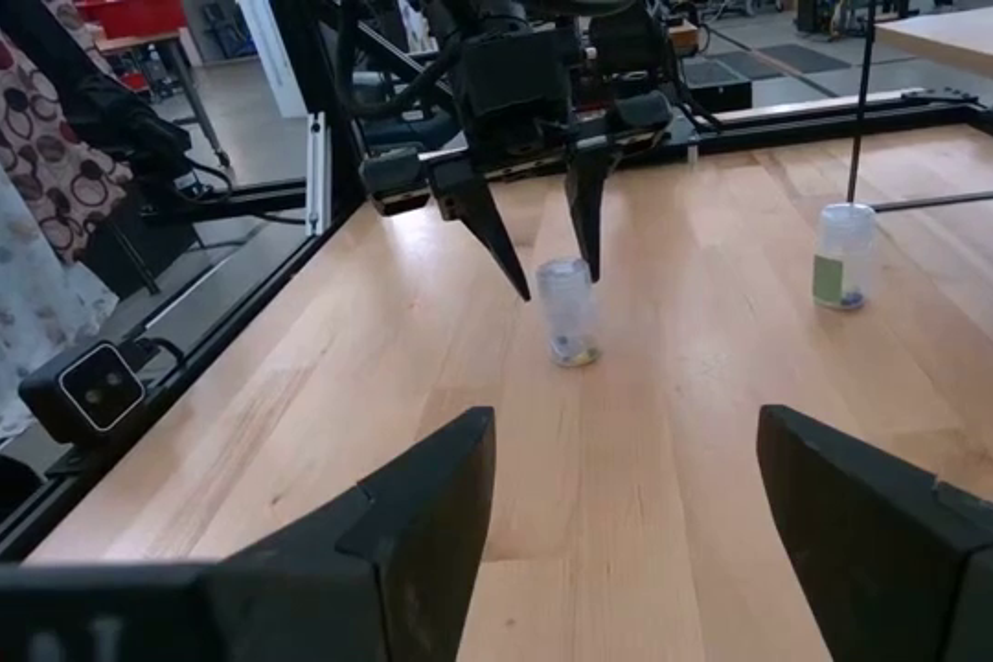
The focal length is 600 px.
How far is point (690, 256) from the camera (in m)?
0.48
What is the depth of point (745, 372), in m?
0.34
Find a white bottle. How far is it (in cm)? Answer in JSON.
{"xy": [848, 219], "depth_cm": 36.2}
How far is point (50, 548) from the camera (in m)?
0.30
